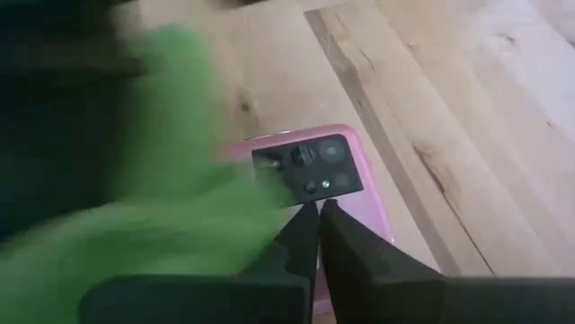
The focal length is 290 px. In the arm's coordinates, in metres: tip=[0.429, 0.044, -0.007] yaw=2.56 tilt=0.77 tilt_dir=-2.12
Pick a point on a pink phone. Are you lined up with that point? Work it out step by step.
Pink phone: at (337, 193)
Where the gripper would land if lowered straight down: (317, 213)
Gap right in the picture ≈ 0.006 m
Gap up in the picture ≈ 0.005 m
Picture right, in the arm's axes = (cos(yaw), sin(yaw)) = (cos(2.56), sin(2.56)) = (-0.836, 0.549)
Picture up, in the arm's axes = (-sin(yaw), cos(yaw)) = (-0.549, -0.836)
Move = gap right × picture right + gap up × picture up = 0.006 × (-0.836, 0.549) + 0.005 × (-0.549, -0.836) = (-0.008, -0.001) m
Goal = tip + move = (0.429, 0.044) + (-0.008, -0.001) = (0.421, 0.043) m
Distance to move = √((-0.008)² + (-0.001)²) = 0.008 m
Lined up (within 0.02 m)? 0.008 < 0.02, so yes
